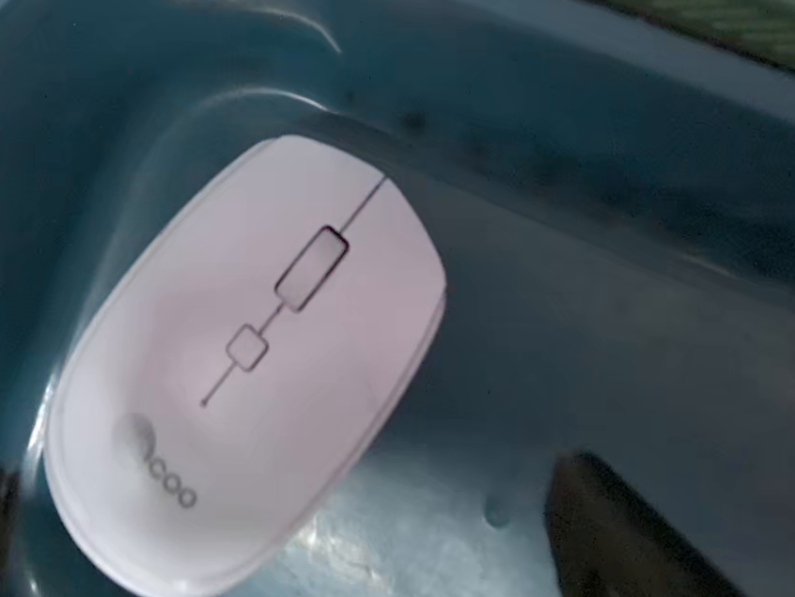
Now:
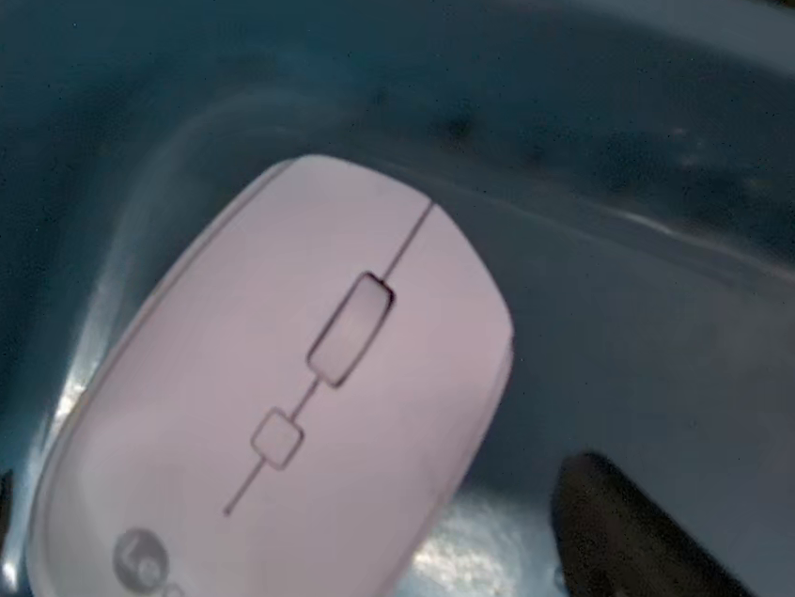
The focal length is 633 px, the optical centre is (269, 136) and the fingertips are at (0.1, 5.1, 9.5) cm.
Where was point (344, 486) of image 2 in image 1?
[301, 389]
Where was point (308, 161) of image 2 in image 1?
[287, 140]
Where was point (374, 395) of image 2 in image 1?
[327, 319]
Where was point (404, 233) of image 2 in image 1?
[360, 199]
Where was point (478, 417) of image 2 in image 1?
[415, 347]
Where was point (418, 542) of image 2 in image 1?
[360, 443]
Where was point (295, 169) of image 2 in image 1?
[276, 146]
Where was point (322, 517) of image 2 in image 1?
[280, 413]
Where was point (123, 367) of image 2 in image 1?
[129, 287]
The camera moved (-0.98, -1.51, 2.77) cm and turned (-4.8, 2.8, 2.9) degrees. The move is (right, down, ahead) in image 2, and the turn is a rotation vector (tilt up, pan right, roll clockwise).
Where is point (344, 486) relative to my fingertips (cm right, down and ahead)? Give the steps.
In image 1: (301, 389)
Lens distortion: small
Without the rotation = (301, 389) rotated by (4.8, -2.8, -2.9) degrees = (281, 328)
Disparity in y = 328 - 486 = -158 px
Pixels from centre = 328 - 136 = 192 px
Depth = (focal length · move down - pixels from centre · move ahead) / disparity = (633 · (-1.51) - 192 · 2.77) / (-158) = (-955.83 - 531.84) / (-158) = -1487.67 / (-158) = 9.4 cm
Right of the camera ≈ 1.1 cm
Down from the camera ≈ 4.9 cm
From the fingertips = (right, down, depth) - fingertips = (1.1, 4.9, 9.4) - (0.1, 5.1, 9.5) = (1.0, -0.2, -0.1) cm
Between the fingers? yes
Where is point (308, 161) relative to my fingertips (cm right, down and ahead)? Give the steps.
In image 1: (287, 140)
Lens distortion: small
Without the rotation = (287, 140) rotated by (4.8, -2.8, -2.9) degrees = (255, 87)
Disparity in y = 87 - 161 = -74 px
Pixels from centre = 87 - 136 = -49 px
Depth = (focal length · move down - pixels from centre · move ahead) / disparity = (633 · (-1.51) - (-49) · 2.77) / (-74) = (-955.83 - (-135.73)) / (-74) = -820.1 / (-74) = 11.1 cm
Right of the camera = (x - centre x) · depth / focal length = (308 - 269) · 11.1 / 633 = 0.7 cm
Down from the camera = (y - centre y) · depth / focal length = (161 - 136) · 11.1 / 633 = 0.4 cm
From the fingertips = (right, down, depth) - fingertips = (0.7, 0.4, 11.1) - (0.1, 5.1, 9.5) = (0.6, -4.7, 1.6) cm
Between the fingers? no
